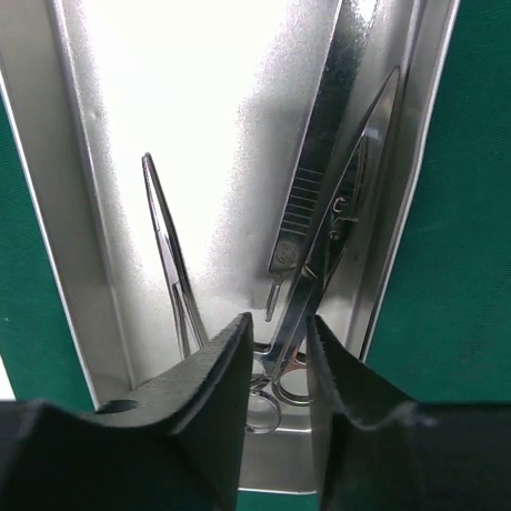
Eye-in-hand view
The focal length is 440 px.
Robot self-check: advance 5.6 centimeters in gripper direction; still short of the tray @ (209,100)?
no
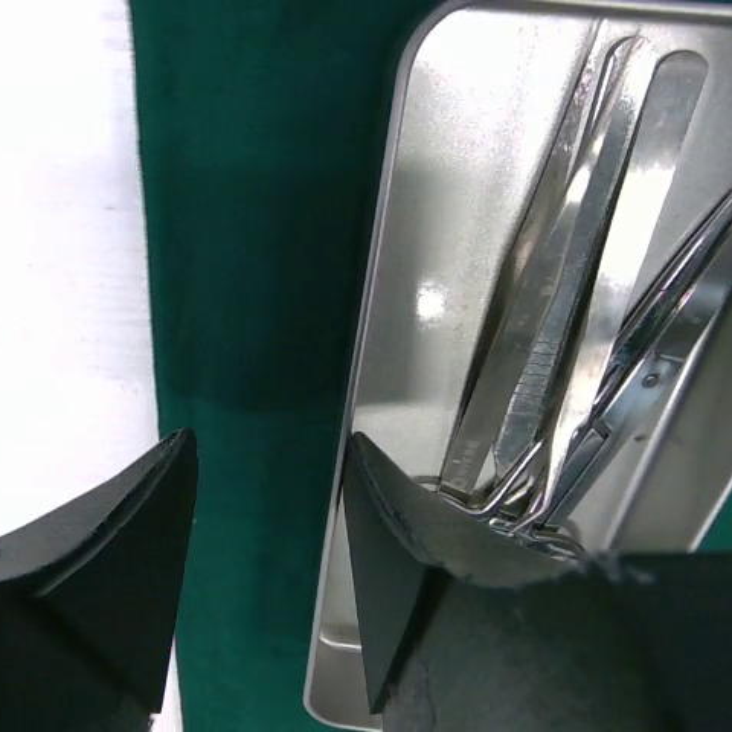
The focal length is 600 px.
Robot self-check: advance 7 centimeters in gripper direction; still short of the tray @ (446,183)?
no
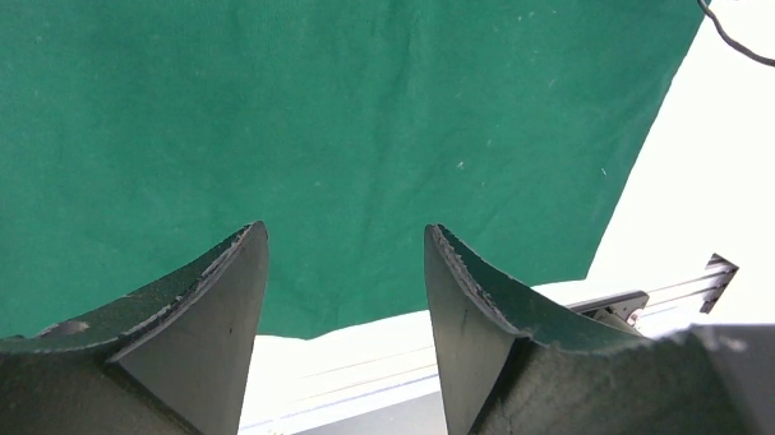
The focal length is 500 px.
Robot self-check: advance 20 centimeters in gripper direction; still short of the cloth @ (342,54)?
no
